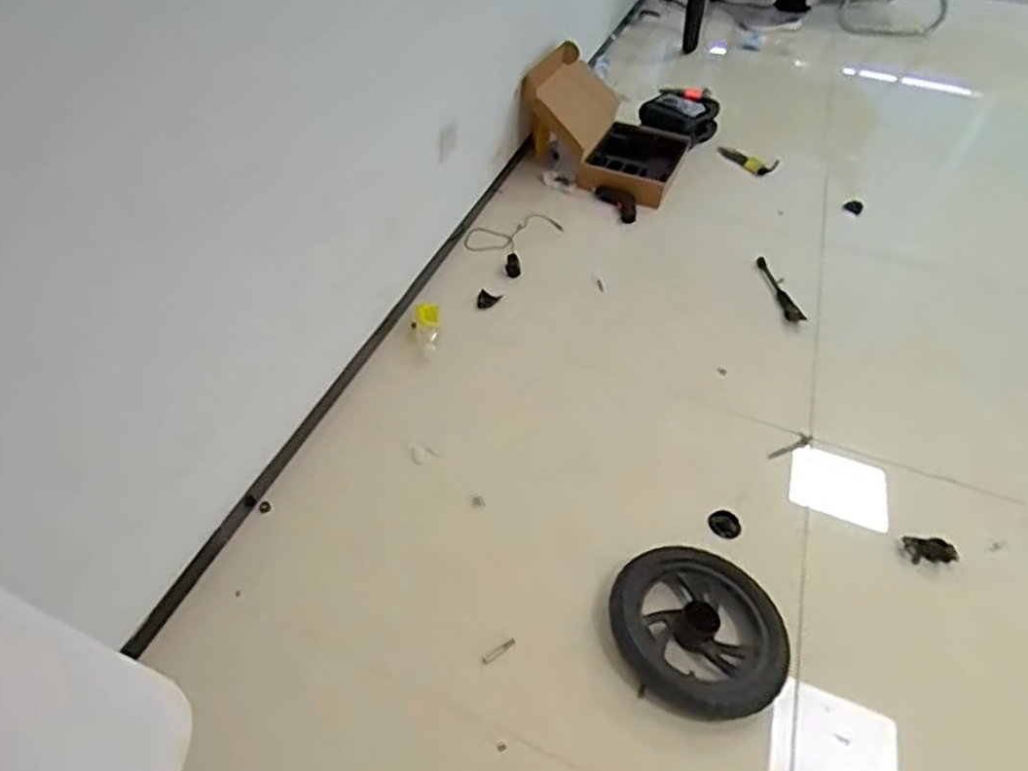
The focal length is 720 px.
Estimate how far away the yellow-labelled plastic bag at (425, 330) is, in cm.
170.7
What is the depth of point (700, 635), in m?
1.131
